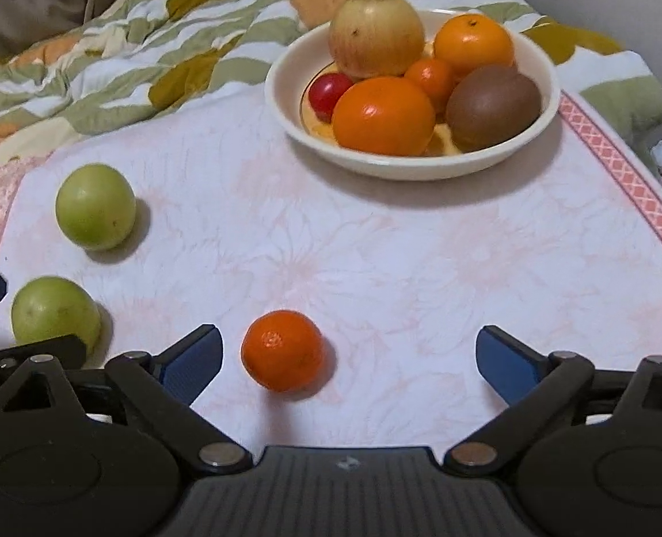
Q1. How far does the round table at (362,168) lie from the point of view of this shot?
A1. I can't find the round table in this picture.

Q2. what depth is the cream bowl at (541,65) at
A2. 9.9 in or so.

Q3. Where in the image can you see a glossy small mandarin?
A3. (282,350)

